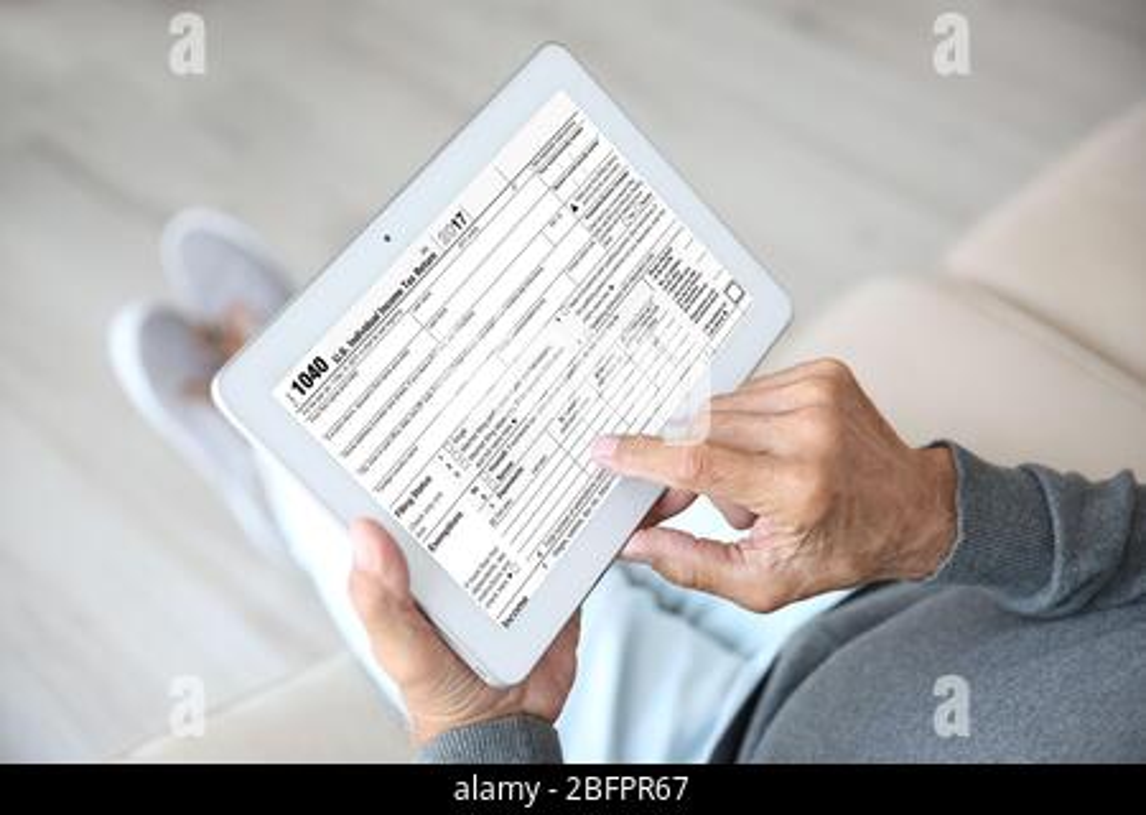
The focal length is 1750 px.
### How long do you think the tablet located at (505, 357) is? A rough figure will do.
about 25 cm

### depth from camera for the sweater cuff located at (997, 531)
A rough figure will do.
about 91 cm

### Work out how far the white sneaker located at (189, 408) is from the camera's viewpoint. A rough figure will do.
about 137 cm

